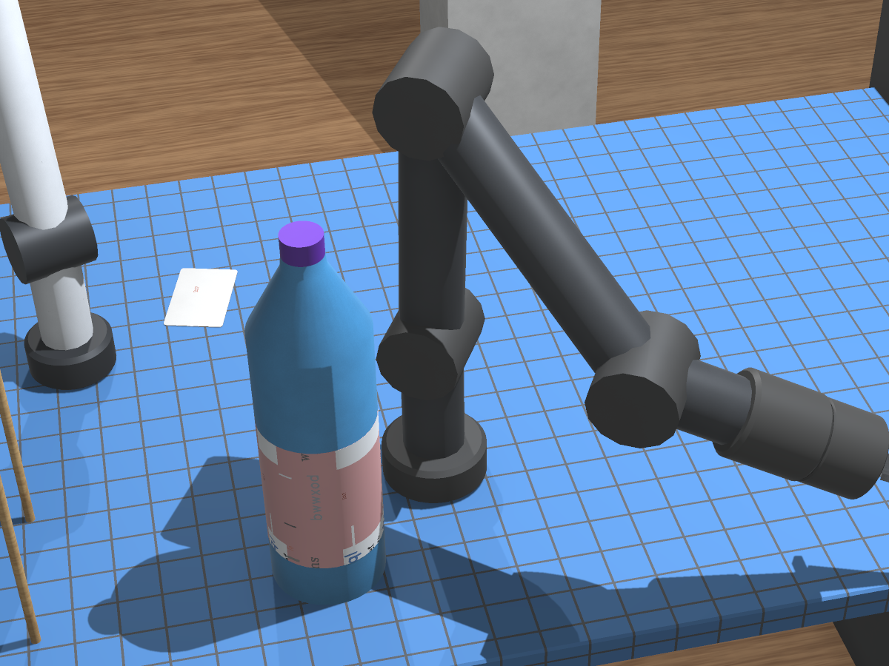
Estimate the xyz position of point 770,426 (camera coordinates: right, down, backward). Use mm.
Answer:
(220, 63, -1156)

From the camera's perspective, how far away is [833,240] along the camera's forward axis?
5.361 feet

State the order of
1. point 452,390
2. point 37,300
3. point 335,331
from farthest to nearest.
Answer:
point 37,300
point 452,390
point 335,331

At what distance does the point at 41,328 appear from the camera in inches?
57.77

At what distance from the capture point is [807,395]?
117.6 cm

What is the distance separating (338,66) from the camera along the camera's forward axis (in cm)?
333.6

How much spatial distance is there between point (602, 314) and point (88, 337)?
0.531 metres

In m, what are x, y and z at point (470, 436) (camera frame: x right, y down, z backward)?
(0.021, 0.083, -1.376)

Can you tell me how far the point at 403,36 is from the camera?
3.425 metres

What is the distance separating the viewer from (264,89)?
10.741 feet

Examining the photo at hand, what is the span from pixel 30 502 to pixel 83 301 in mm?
194

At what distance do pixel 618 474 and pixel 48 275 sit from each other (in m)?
0.497

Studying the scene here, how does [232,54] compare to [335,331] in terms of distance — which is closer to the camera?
[335,331]

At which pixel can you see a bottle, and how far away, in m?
(317, 425), 1.171 m

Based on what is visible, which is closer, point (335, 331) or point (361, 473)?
point (335, 331)

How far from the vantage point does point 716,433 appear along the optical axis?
1.165 m

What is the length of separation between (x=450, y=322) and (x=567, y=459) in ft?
0.648

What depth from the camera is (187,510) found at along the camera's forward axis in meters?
1.365
